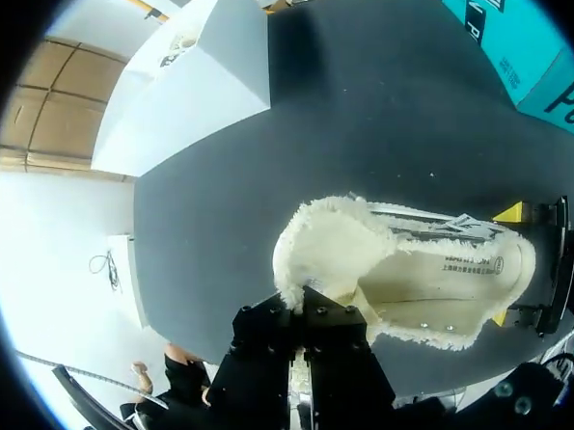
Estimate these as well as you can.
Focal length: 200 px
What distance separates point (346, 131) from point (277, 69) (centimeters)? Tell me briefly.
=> The distance separating point (346, 131) and point (277, 69) is roughly 15.4 cm.
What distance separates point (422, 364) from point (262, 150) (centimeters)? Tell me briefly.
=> The distance separating point (422, 364) and point (262, 150) is roughly 33.2 cm.
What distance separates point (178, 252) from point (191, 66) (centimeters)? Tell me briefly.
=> The distance separating point (178, 252) and point (191, 66) is roughly 28.4 cm.
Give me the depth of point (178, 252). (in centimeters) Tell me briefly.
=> In camera coordinates, point (178, 252) has a depth of 31.2 cm.
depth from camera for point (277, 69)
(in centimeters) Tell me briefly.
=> Point (277, 69) appears at a camera distance of 24.6 cm.
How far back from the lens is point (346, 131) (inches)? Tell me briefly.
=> The camera sees point (346, 131) at a depth of 8.0 in.
